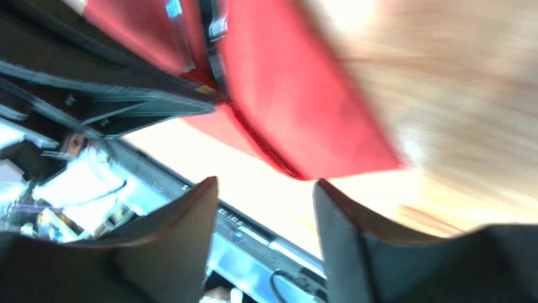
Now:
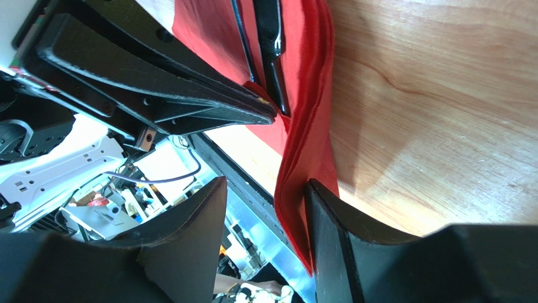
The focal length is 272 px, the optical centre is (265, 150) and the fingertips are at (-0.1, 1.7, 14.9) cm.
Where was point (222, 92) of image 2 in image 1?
[165, 81]
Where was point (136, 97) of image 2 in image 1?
[58, 94]
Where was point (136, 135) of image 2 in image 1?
[59, 140]
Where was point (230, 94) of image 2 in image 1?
[173, 83]
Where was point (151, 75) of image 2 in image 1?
[80, 65]
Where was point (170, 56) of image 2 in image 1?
[101, 41]
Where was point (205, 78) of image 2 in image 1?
[144, 65]
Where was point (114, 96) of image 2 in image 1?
[32, 91]
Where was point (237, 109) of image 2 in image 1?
[182, 98]
